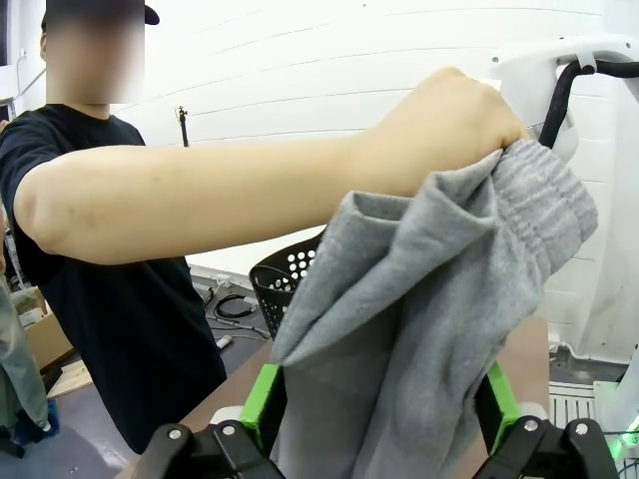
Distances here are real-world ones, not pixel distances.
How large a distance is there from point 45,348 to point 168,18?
249.1cm

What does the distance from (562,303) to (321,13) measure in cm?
205.7

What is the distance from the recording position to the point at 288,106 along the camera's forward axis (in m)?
2.000

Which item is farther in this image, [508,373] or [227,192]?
[508,373]

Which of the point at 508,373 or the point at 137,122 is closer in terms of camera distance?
the point at 508,373

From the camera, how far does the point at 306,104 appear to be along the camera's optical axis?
6.387 feet

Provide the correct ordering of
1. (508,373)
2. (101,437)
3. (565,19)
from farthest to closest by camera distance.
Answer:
(101,437) → (565,19) → (508,373)

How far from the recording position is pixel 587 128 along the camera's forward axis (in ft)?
4.217

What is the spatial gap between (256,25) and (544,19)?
162.7 cm

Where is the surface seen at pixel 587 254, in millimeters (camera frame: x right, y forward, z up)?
(1363, 1467, -55)

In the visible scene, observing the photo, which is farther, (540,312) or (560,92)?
(540,312)

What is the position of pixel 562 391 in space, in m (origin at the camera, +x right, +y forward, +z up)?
(0.582, 0.668, -0.352)

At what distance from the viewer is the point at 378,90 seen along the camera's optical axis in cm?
174.5

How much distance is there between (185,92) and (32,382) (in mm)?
2126

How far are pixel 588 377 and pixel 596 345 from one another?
0.208 m

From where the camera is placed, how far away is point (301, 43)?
1833mm

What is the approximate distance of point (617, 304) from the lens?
4.721 feet

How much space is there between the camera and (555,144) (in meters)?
0.377

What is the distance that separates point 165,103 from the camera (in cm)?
243.1

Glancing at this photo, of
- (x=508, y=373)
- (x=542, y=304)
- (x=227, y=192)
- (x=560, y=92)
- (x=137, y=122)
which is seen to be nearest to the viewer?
(x=227, y=192)

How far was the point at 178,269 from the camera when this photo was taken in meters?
0.641

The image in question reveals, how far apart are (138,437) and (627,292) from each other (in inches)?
84.97

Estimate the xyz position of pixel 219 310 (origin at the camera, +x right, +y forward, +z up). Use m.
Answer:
(-0.711, 2.492, -0.478)
